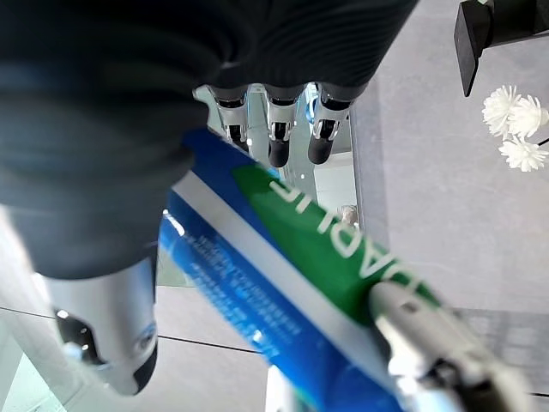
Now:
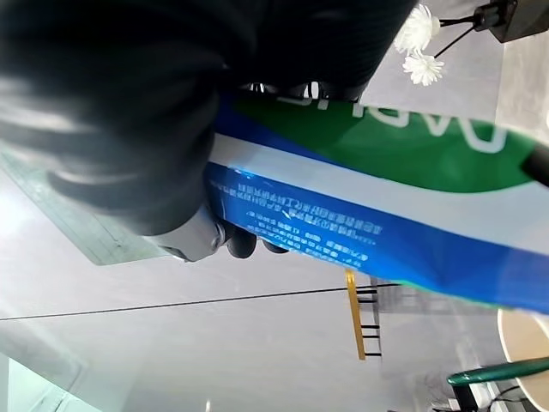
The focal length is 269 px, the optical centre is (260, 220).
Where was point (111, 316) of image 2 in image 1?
hidden
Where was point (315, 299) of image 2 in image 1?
hidden
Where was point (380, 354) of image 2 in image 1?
out of view
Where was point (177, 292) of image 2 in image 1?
[203, 328]
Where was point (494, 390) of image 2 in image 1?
out of view
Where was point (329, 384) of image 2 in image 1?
out of view
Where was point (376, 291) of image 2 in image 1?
hidden
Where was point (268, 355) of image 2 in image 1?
out of view
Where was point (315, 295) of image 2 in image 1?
hidden
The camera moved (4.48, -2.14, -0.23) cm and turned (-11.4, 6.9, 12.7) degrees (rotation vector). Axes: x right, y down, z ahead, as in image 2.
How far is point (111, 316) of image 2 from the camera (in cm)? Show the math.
Match in image 1: hidden, so can't triangulate
Estimated depth ≈ 97.7 cm
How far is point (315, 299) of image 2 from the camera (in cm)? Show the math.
Match in image 1: hidden, so can't triangulate
Estimated depth ≈ 72.4 cm
